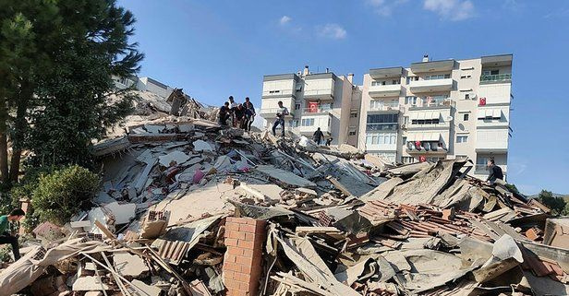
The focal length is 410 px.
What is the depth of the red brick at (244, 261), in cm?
488.3
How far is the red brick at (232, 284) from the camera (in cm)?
487.3
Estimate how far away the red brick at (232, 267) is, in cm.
491.4
